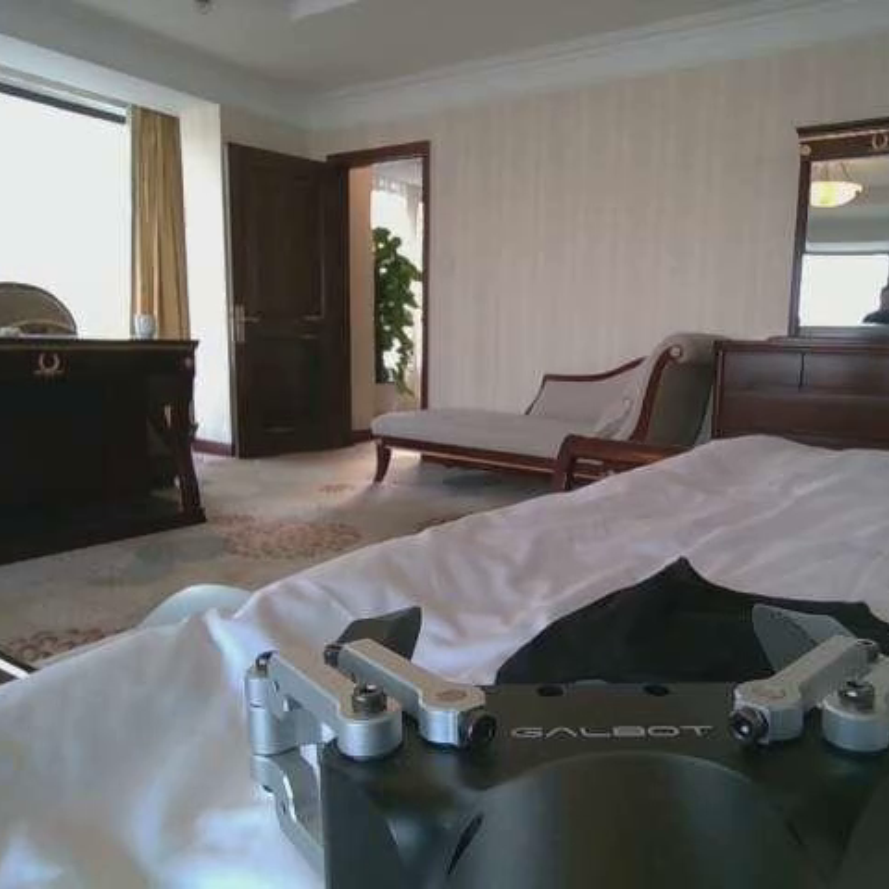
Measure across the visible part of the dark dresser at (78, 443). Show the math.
Actual size ~ 75.6 cm
Edge pixels: (78, 339), (78, 545)
Size in pixels = 545 - 339 = 206 px
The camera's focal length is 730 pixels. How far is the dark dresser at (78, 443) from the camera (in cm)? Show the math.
Depth = focal length * actual size / size in pixels = 730 * 75.6 / 206 = 267.9 cm
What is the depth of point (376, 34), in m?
3.78
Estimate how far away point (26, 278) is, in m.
4.24
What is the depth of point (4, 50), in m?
3.55
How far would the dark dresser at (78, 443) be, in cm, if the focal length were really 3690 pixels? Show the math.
Depth = focal length * actual size / size in pixels = 3690 * 75.6 / 206 = 1354.2 cm
